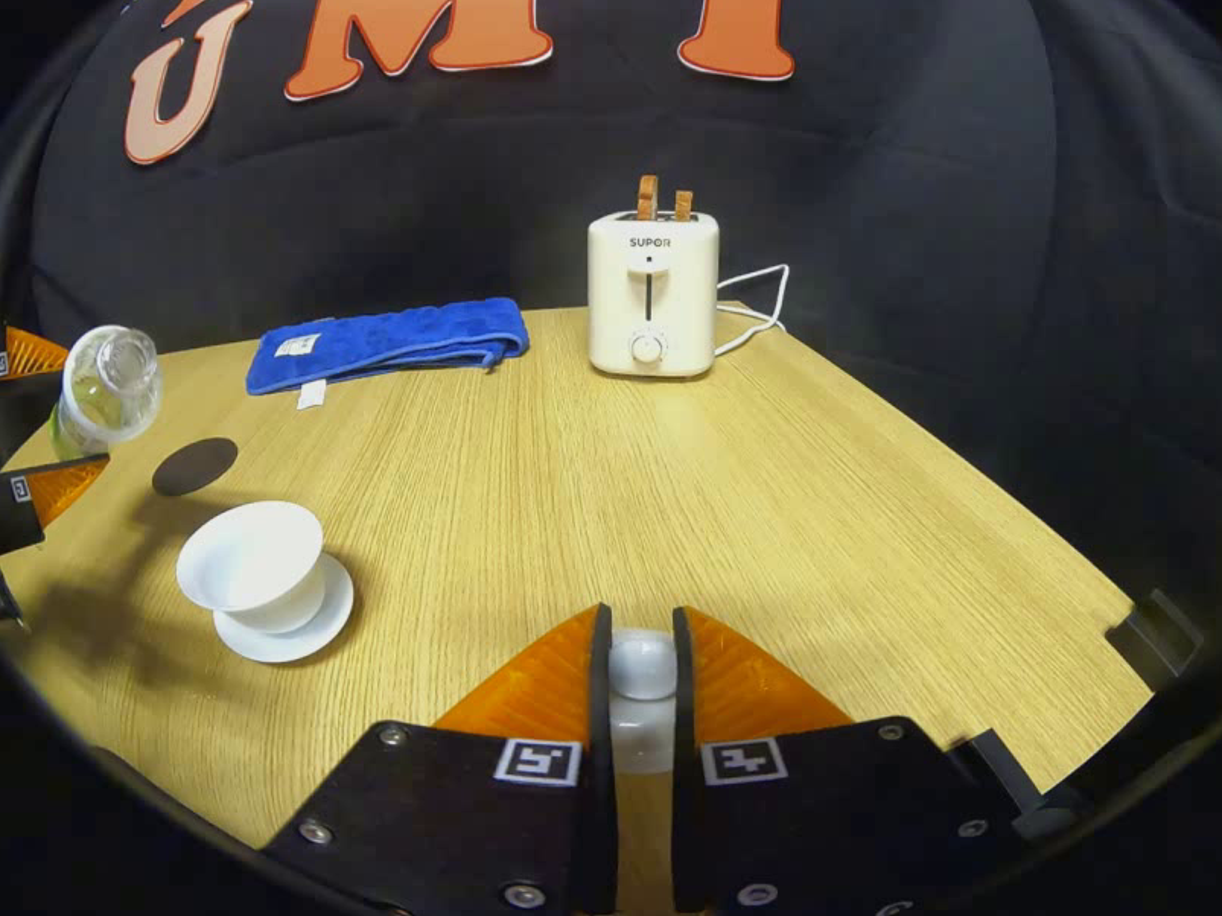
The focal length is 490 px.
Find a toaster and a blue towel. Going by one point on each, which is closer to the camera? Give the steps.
Toaster: at (655, 247), depth: about 44.0 cm
Blue towel: at (466, 335), depth: about 55.3 cm
Compare the depths: 44.0 < 55.3
Closer: toaster
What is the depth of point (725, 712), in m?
0.086
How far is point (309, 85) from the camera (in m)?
0.423
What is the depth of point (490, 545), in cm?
27.2
